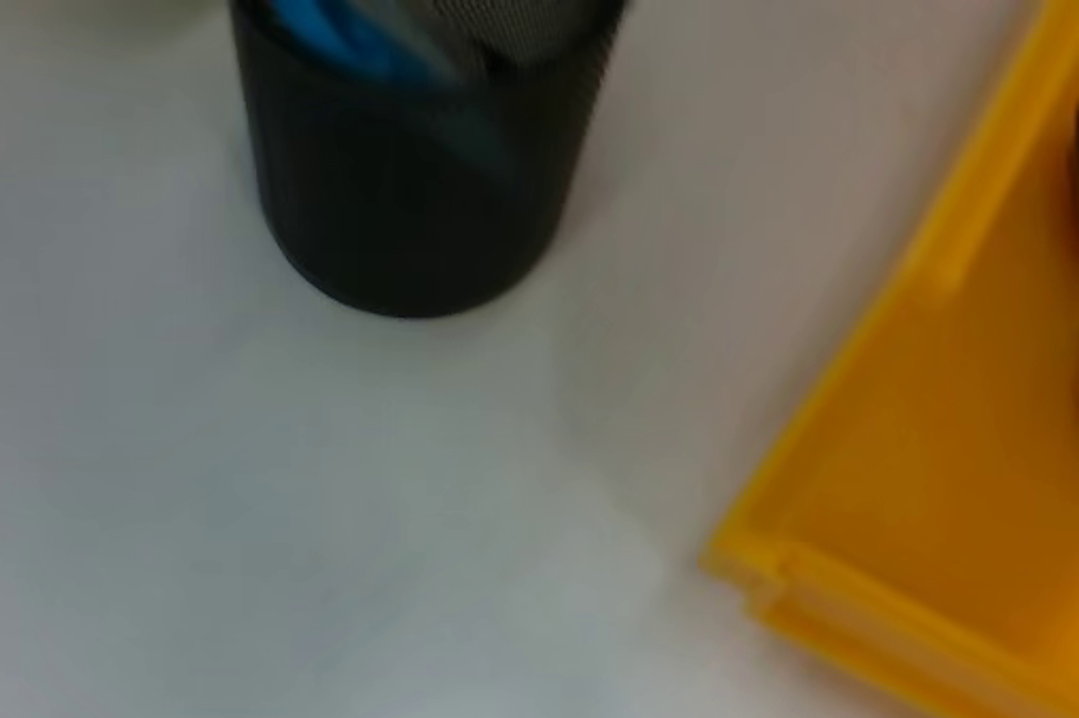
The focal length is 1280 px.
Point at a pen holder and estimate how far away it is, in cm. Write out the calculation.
Location: (414, 202)
Edge pixels: (255, 158), (577, 158)
Size in pixels = 577 − 255 = 322 px
Physical size ≈ 7.1 cm
Depth = focal length × physical size / size in pixels = 1280 × 7.1 / 322 = 28.2 cm
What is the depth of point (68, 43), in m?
0.338
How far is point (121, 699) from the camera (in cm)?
29.4
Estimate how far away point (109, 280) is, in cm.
32.1
